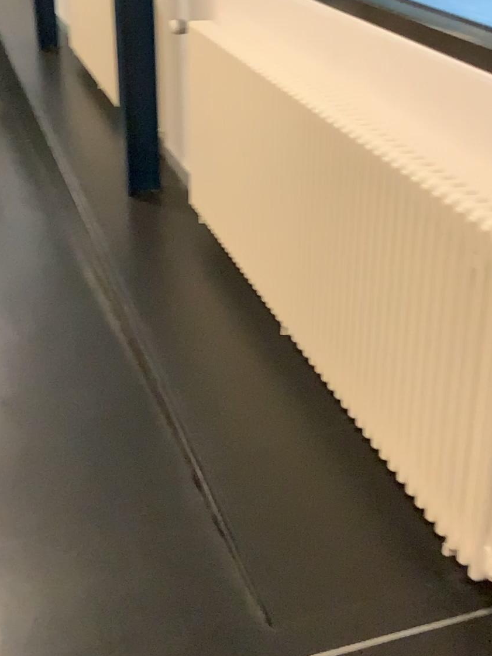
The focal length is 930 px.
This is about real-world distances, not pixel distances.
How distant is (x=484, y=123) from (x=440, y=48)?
0.22m

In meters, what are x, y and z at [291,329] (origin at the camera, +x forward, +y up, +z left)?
(2.80, 0.00, -0.14)

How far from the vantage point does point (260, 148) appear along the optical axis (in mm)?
2832

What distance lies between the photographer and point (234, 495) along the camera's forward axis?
2.35 m

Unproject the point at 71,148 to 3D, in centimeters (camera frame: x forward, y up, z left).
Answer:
(481, 93, 91)

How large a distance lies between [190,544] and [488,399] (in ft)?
2.60

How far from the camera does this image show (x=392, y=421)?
2202 millimetres

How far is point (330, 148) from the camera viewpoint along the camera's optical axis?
232 centimetres

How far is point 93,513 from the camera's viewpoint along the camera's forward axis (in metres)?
2.34

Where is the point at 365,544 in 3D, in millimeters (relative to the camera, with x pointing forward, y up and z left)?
(2171, -487, -273)

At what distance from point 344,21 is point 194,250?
4.55 ft

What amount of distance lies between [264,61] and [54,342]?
1206 mm

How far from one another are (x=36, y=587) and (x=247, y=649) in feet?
1.63

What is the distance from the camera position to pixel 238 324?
10.1ft

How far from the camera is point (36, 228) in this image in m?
4.28

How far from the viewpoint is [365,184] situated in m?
2.16

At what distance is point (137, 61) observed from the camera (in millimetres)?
3907
